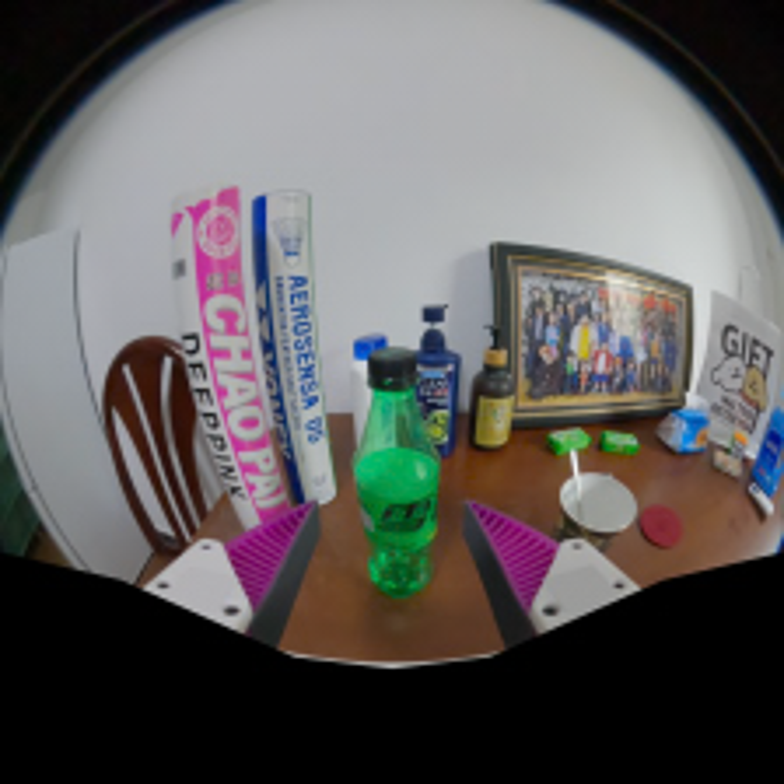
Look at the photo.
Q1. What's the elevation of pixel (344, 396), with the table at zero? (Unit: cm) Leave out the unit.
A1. 4.3

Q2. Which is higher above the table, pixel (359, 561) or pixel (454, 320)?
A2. pixel (454, 320)

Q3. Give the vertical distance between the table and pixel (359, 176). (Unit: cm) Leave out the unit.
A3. 50.0

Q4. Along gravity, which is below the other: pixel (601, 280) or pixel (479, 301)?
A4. pixel (479, 301)

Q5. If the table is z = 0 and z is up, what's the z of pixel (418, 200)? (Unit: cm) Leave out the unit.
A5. 44.0

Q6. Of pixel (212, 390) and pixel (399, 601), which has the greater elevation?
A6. pixel (212, 390)

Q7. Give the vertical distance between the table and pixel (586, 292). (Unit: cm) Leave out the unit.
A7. 27.4

